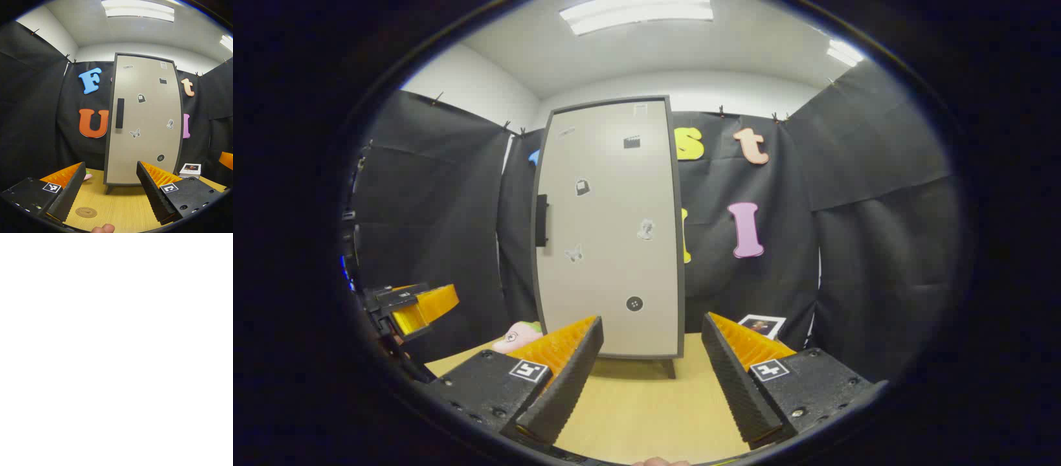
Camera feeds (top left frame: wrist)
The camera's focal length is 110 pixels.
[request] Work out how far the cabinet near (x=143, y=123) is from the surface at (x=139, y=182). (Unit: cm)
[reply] 33.6cm
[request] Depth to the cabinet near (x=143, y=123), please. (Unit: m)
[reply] 0.453m
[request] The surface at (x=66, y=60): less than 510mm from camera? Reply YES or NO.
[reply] NO
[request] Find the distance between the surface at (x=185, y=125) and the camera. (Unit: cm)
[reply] 89.0cm
